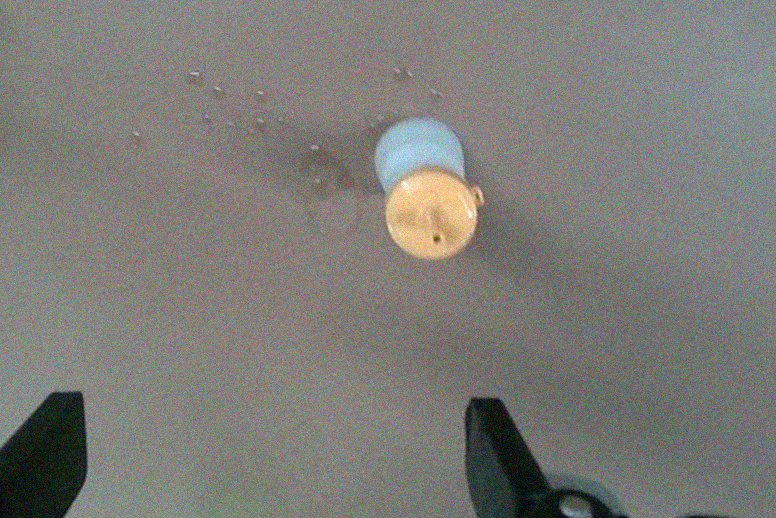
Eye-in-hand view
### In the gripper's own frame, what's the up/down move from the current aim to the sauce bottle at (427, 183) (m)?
up 0.029

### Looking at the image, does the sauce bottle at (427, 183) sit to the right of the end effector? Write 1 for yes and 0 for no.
1

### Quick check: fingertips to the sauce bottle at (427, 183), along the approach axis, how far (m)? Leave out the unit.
0.219

